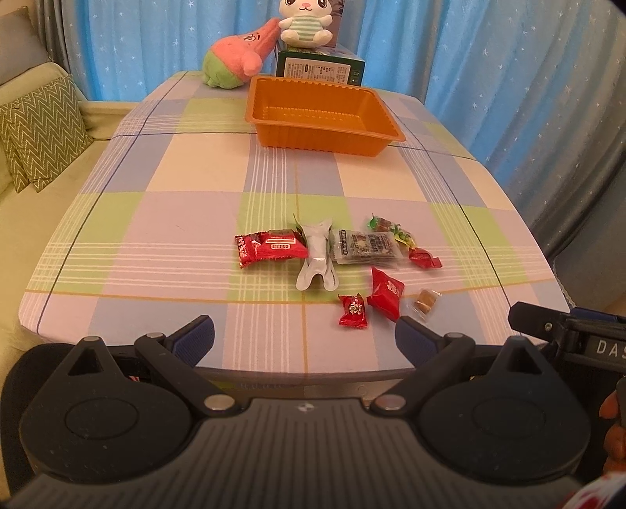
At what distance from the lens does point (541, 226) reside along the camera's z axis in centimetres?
105.8

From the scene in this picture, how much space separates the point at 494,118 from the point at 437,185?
712 mm

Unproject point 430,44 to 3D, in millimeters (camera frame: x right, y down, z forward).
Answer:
(398, -646, 702)

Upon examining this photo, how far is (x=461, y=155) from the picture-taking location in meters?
0.612

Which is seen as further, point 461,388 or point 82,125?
point 82,125

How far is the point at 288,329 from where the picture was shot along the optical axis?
0.923 ft

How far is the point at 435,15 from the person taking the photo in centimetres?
62.2

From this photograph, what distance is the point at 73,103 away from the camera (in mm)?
838

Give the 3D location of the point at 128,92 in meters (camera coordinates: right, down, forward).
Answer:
(-0.833, -0.732, 1.052)

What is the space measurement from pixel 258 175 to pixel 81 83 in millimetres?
1360

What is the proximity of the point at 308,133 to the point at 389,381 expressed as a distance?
38.3cm

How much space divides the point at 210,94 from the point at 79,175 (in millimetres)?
694

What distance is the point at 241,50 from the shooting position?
23.32 inches

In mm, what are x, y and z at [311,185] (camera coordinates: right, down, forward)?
(10, -95, 437)

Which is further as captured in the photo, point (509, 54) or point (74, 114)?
point (74, 114)

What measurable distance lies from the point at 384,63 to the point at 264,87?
0.586 m

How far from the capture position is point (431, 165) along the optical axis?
54.7cm

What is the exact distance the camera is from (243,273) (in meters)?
0.317

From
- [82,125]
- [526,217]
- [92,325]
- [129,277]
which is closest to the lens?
[92,325]

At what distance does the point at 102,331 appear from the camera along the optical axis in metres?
0.239

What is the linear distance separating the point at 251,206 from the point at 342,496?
374 mm

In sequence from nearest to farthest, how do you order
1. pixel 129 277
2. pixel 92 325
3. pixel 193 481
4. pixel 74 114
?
pixel 193 481 → pixel 92 325 → pixel 129 277 → pixel 74 114

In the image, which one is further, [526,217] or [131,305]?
[526,217]
